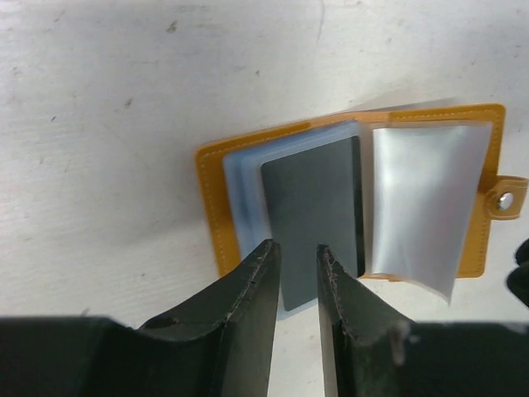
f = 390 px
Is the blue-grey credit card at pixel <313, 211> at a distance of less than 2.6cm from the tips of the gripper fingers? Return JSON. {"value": false}
